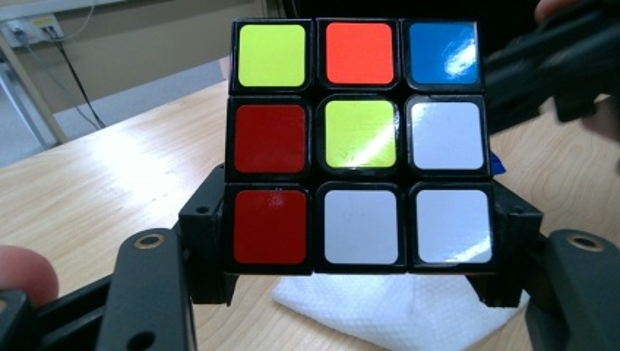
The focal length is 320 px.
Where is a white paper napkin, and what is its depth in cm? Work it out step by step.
Pixel: (407, 312)
Edges: (303, 312), (513, 312)
Apparent span = 513 - 303 = 210 px
True span: about 12.6 cm
Depth = focal length * true span / apparent span = 320 * 12.6 / 210 = 19.2 cm
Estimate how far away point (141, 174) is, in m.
0.33
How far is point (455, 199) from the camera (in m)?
0.07
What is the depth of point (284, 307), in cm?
20.3
